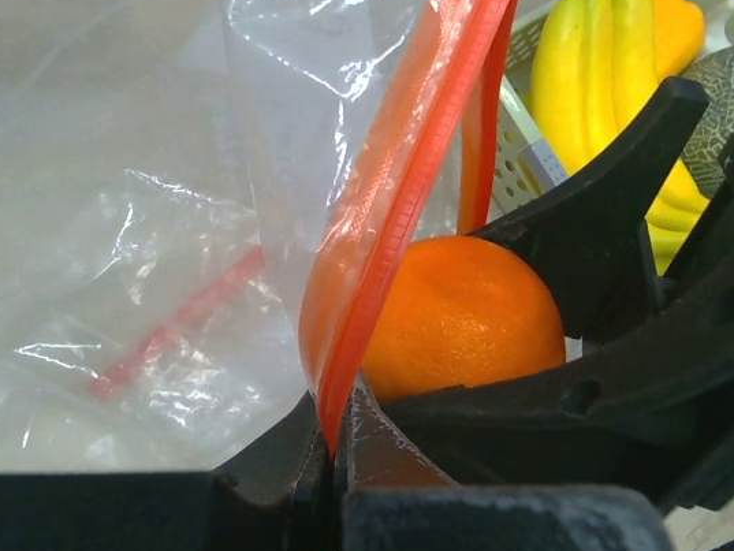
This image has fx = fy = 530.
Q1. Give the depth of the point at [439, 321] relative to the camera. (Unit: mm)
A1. Approx. 153 millimeters.

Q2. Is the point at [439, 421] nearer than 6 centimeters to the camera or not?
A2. No.

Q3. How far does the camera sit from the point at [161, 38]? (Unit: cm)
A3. Approx. 33.4 centimeters.

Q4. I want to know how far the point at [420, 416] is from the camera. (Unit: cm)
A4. Approx. 13.5 centimeters.

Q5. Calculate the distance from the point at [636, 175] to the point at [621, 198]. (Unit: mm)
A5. Approx. 9 millimeters.

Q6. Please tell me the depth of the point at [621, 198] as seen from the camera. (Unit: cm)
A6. Approx. 17.4 centimeters.

